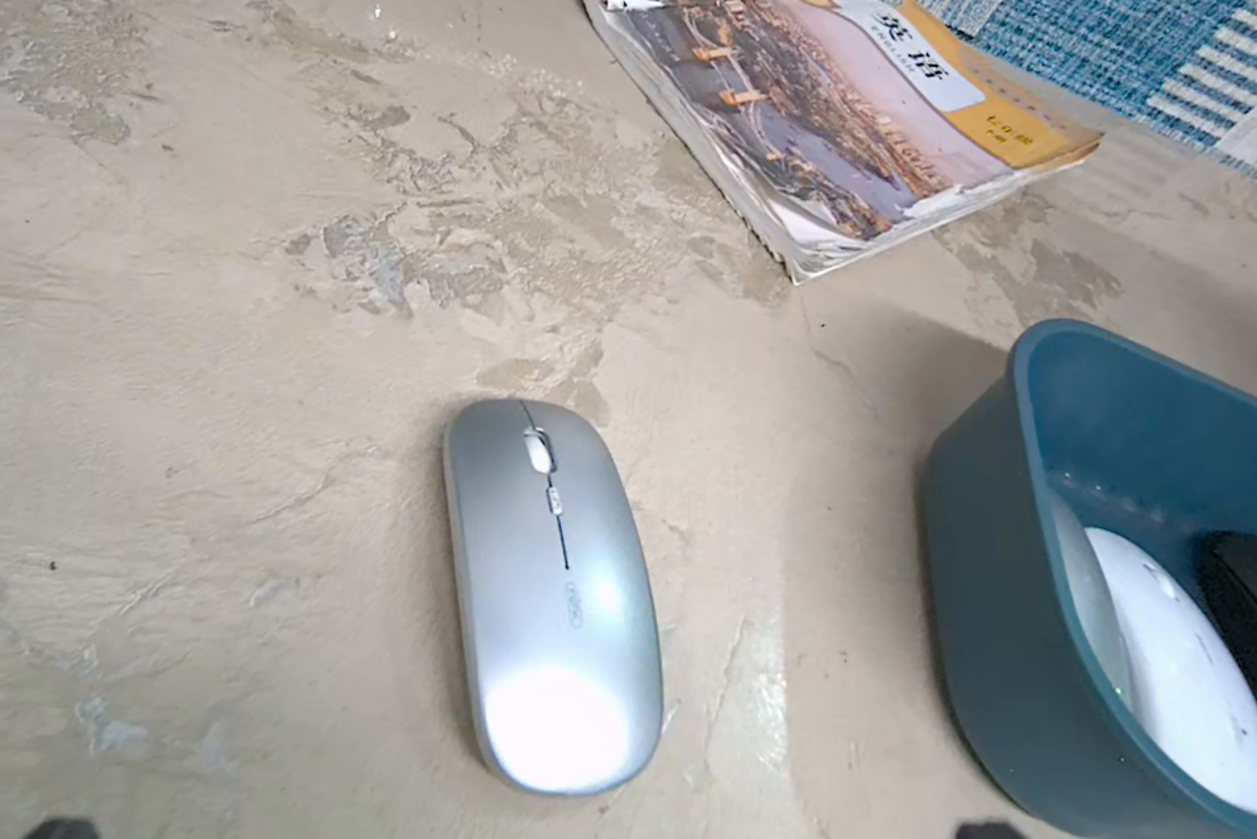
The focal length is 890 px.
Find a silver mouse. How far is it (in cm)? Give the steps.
Position in the image: (562, 644)
Endpoints: (460, 607), (648, 583)
Apparent size = √((648 − 460)² + (607 − 583)²) = 190 px
Physical size ≈ 5.3 cm
Distance = focal length × physical size ÷ apparent size = 890 × 5.3 ÷ 190 = 24.8 cm
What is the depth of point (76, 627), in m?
0.215
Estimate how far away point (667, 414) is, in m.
0.316
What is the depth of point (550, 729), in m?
0.223
